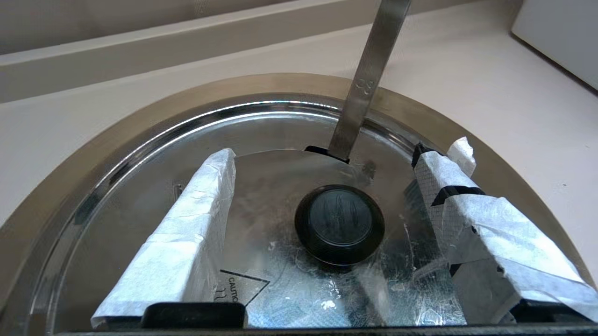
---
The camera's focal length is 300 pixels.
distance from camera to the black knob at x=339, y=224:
14.9 cm
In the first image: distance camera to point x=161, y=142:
19.0 cm
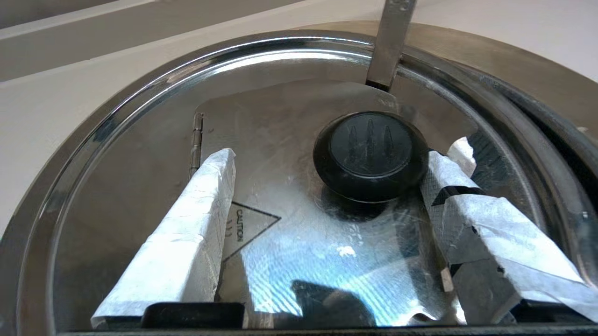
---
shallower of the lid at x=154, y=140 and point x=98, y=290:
Point x=98, y=290
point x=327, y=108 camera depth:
14.6 cm
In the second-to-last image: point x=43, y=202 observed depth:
15.9 cm
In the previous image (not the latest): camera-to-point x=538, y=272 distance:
6.4 cm
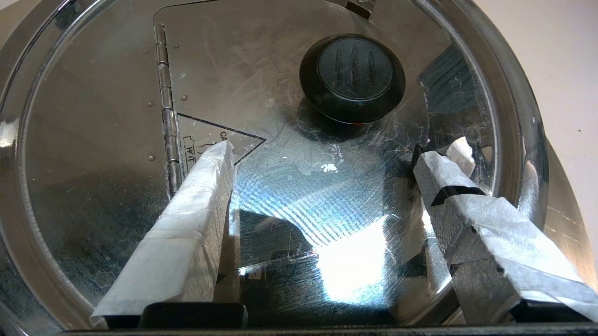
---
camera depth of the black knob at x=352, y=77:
11.1 cm
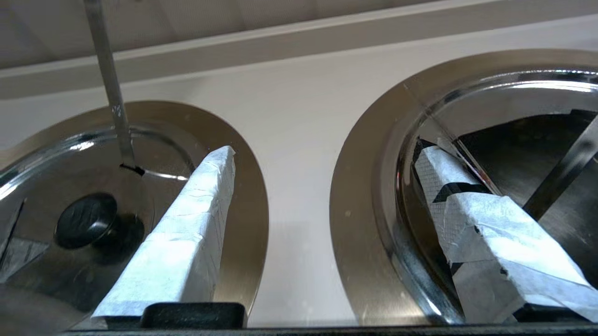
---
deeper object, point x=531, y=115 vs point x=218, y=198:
Point x=531, y=115
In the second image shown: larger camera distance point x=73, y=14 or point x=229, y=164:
Point x=73, y=14
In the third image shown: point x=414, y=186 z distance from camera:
9.1 cm
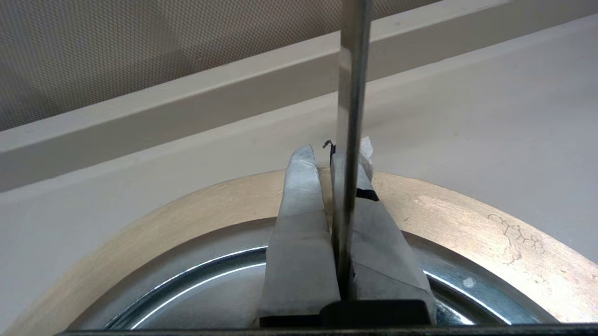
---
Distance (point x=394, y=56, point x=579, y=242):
11.4 cm
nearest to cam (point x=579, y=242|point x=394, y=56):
Point x=579, y=242
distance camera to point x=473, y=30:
15.7 cm
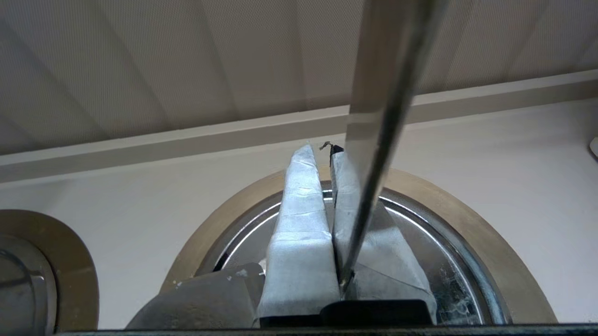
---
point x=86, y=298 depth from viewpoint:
23.7 cm
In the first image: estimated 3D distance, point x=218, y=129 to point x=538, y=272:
18.1 cm
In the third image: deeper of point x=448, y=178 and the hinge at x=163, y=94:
The hinge at x=163, y=94
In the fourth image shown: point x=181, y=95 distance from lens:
27.0 cm
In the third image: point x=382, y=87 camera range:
11.0 cm
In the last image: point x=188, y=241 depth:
25.8 cm
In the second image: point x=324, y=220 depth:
11.8 cm
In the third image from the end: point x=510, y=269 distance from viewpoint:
6.2 cm
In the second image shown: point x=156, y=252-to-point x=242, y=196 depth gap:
5.6 cm
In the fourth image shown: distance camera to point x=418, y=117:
20.5 cm
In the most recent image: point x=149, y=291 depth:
23.8 cm
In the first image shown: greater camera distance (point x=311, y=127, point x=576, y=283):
Point x=311, y=127
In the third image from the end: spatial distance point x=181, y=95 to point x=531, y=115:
27.6 cm
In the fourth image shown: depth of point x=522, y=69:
22.0 cm
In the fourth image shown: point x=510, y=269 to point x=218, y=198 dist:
7.6 cm
